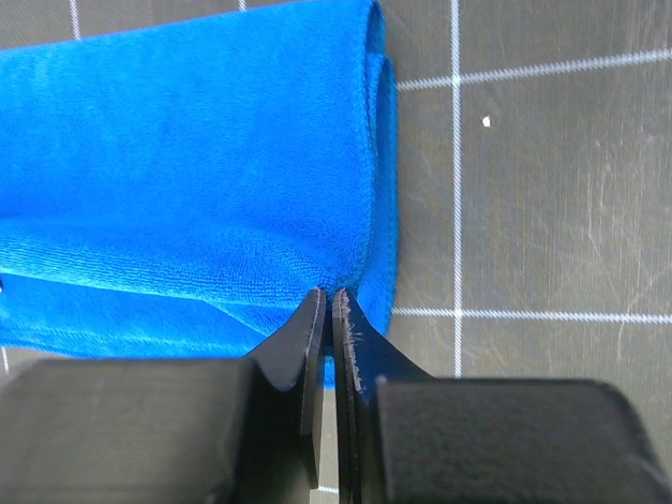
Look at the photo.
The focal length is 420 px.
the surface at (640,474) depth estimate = 0.029m
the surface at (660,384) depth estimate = 0.183m
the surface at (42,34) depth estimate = 0.252m
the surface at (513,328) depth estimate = 0.198m
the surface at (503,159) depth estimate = 0.188m
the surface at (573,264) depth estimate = 0.186m
